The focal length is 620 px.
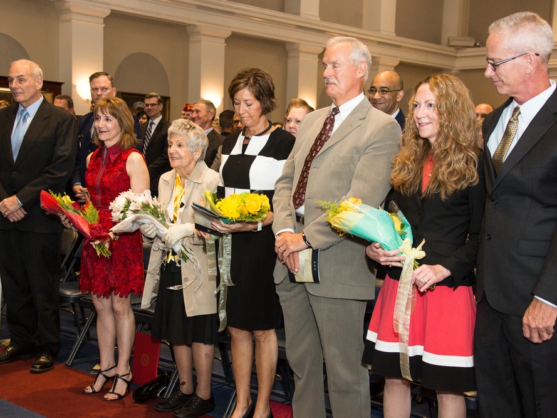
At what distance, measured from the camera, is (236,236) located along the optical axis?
3.16 metres

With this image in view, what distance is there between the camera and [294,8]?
1443cm

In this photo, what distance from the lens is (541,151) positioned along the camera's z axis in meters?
2.12

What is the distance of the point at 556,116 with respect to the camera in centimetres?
214

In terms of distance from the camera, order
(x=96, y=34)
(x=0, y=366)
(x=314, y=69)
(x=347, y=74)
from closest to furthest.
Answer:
1. (x=347, y=74)
2. (x=0, y=366)
3. (x=96, y=34)
4. (x=314, y=69)

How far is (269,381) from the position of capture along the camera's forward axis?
3.18 metres

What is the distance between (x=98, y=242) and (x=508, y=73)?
2342mm

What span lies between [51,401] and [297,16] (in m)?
12.1

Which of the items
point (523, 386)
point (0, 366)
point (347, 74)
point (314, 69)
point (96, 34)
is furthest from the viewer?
point (314, 69)

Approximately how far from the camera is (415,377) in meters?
2.44

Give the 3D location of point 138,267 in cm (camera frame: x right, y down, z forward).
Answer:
(-85, 36, 373)

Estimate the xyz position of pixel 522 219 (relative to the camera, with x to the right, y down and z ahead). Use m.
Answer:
(0.85, 0.03, 2.16)

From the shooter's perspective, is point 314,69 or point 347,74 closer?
point 347,74

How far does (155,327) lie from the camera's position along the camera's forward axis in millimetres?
3469

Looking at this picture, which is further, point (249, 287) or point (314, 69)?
point (314, 69)

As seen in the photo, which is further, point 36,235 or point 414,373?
point 36,235

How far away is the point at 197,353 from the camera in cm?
343

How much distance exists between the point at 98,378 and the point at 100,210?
3.44 ft

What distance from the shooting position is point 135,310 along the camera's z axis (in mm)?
3986

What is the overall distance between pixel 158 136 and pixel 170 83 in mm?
7130

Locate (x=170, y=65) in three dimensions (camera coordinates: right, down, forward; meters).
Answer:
(-2.34, -3.10, 13.30)

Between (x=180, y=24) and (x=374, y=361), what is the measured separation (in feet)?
39.1

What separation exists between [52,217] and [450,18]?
16.4m
